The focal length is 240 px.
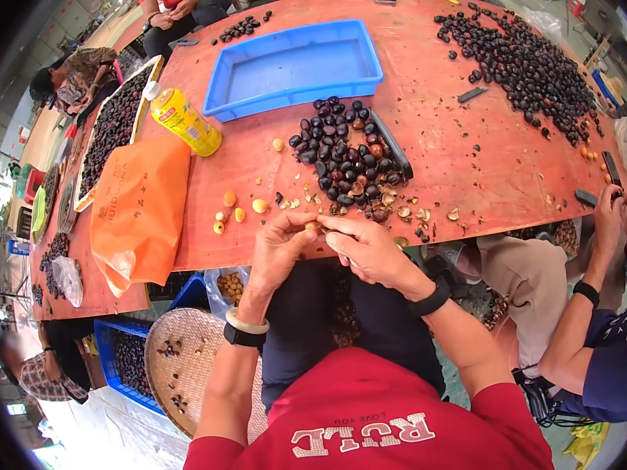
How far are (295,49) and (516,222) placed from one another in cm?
63.4

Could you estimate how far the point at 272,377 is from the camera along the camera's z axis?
39.4cm

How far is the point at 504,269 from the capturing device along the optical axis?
348 mm

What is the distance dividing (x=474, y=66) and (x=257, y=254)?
0.64 metres

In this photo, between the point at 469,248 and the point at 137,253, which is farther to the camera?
the point at 469,248

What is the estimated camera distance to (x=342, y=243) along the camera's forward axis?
0.30 meters

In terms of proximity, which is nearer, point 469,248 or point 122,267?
point 122,267

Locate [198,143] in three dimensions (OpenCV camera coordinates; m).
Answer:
(-0.227, -0.176, 0.411)

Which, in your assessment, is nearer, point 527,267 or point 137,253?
point 527,267

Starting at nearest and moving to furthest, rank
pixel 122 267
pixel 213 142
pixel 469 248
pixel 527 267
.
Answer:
pixel 527 267
pixel 122 267
pixel 213 142
pixel 469 248

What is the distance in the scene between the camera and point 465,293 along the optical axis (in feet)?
2.19

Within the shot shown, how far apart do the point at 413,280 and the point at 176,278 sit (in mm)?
789

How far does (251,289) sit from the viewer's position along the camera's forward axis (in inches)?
12.10

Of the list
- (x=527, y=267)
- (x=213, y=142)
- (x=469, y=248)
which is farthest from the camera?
(x=469, y=248)

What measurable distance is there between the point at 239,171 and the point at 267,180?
65mm

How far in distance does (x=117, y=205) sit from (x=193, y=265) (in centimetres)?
21.6

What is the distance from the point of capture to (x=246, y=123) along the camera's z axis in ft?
1.51

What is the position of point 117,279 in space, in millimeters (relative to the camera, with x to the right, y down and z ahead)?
(-427, 97, 386)

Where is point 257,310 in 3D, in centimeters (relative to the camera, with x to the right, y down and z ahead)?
(-7.7, 10.2, 31.3)

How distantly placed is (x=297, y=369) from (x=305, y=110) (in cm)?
48.5

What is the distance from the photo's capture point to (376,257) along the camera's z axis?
272 millimetres

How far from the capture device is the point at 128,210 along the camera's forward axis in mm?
389

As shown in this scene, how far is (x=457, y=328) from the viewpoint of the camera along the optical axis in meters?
0.25
